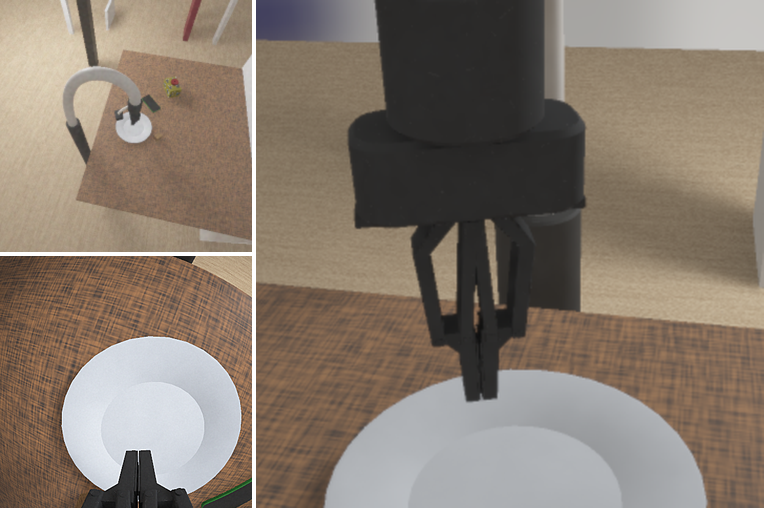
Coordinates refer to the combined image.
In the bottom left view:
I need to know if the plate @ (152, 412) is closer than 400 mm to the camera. yep
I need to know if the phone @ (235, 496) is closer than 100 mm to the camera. nope
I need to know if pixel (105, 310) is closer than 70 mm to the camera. nope
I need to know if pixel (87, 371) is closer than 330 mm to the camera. yep
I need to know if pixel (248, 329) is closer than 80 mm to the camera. nope
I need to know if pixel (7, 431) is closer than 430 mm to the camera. yep
